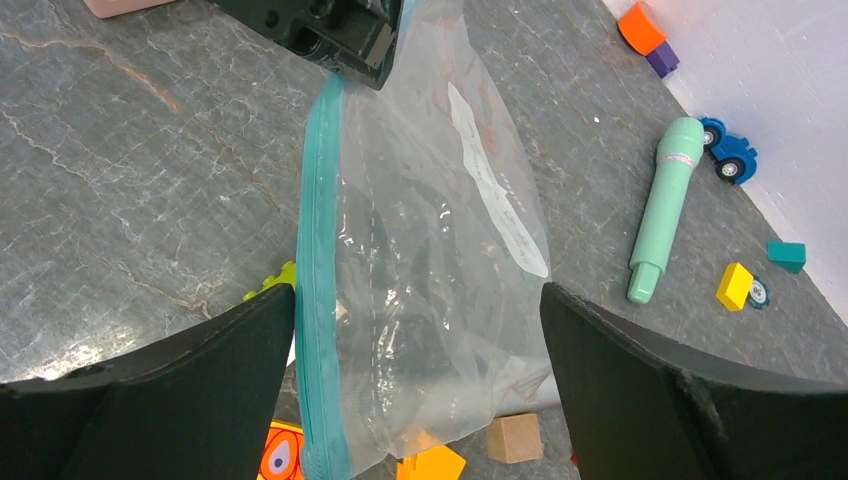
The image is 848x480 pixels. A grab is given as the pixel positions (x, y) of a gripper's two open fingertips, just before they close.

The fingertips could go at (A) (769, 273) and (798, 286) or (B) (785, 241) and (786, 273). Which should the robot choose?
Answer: B

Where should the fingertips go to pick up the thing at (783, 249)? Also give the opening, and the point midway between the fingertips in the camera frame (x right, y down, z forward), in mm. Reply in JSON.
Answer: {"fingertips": [[784, 238], [785, 276]], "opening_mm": 54, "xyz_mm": [440, 19, 519]}

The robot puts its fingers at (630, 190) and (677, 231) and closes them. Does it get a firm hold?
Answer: Yes

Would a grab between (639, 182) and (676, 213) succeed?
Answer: Yes

